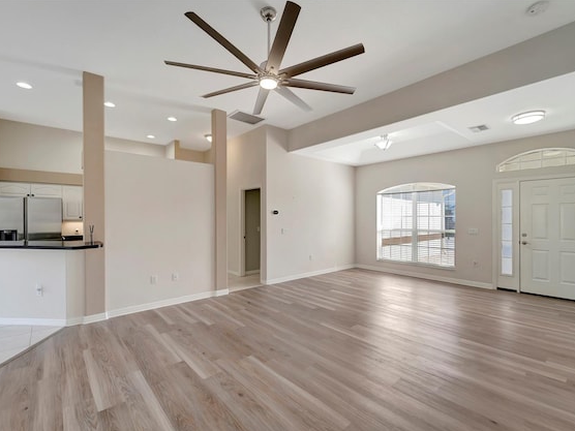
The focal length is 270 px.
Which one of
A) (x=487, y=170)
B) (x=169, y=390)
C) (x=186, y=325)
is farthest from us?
(x=487, y=170)

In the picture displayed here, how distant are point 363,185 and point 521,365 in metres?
5.54

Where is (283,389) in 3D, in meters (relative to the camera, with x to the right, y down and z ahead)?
(-0.03, 1.44, 2.19)

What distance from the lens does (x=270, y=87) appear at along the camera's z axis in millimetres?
2656

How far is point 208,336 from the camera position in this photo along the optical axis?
3207 mm

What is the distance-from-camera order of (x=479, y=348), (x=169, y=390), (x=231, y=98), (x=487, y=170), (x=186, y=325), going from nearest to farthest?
(x=169, y=390)
(x=479, y=348)
(x=186, y=325)
(x=231, y=98)
(x=487, y=170)

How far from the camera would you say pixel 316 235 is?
262 inches

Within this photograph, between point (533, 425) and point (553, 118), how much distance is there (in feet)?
14.4

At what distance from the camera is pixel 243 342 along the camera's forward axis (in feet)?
9.96

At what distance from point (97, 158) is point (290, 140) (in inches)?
145

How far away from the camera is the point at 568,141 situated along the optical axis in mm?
4541

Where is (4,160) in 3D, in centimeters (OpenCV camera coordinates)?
(-573, -111, 552)

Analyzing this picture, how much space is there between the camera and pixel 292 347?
9.52 feet

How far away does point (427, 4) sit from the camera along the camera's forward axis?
8.09 feet

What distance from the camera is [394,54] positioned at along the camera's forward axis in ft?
10.5

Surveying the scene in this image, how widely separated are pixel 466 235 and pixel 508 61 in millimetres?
3660

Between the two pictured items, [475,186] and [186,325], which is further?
[475,186]

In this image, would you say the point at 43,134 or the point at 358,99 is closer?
the point at 358,99

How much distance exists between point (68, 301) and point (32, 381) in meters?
1.47

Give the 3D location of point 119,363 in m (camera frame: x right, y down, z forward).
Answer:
(-1.64, 1.45, 2.62)

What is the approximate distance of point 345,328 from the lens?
341cm

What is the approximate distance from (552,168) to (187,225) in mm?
6638

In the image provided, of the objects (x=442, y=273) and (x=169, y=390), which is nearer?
(x=169, y=390)
